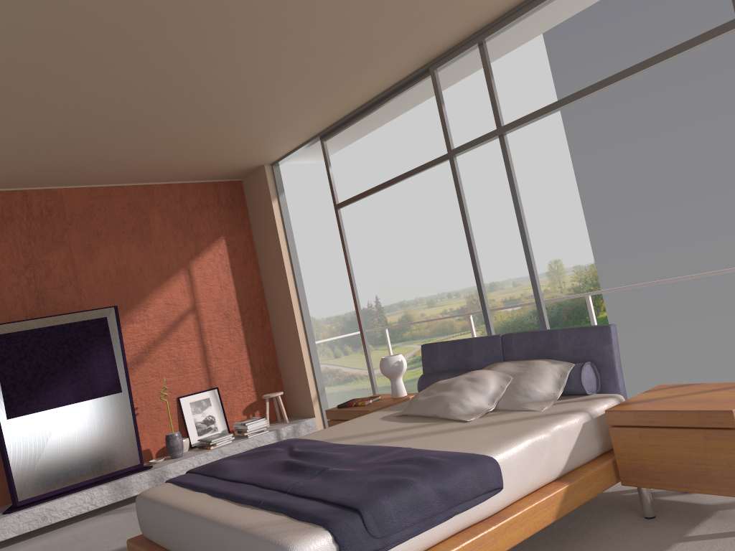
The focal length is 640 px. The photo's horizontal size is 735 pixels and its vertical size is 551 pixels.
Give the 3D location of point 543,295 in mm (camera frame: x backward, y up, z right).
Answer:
(-23752, -737, 6575)

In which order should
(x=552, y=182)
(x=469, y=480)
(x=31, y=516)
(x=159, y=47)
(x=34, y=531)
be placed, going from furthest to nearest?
(x=552, y=182), (x=34, y=531), (x=31, y=516), (x=159, y=47), (x=469, y=480)

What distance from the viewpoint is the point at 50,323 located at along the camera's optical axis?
227 inches

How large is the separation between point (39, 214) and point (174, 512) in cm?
426

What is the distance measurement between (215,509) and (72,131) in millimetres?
3448

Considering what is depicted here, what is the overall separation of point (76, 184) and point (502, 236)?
1924 cm

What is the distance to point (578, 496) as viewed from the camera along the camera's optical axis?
3060mm

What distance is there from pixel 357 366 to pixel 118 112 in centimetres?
1970

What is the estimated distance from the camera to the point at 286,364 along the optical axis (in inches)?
290

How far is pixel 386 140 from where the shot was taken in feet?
79.6

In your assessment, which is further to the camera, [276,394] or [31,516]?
[276,394]

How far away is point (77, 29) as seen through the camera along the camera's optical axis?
3.52m

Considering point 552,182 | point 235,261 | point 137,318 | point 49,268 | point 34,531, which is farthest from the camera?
point 552,182

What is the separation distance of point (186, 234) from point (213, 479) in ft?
13.5

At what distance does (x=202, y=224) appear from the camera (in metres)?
7.24

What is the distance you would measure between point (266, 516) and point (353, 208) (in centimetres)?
2187

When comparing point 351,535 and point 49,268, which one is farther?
point 49,268

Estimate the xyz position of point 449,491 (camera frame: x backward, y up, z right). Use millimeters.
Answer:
(-2607, -883, 337)

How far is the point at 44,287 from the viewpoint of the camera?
6.16m

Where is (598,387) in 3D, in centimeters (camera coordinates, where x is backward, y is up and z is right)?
(-373, -66, 136)

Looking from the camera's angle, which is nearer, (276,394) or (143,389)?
(143,389)

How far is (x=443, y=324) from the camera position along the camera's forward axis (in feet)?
78.3

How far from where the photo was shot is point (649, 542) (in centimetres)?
293
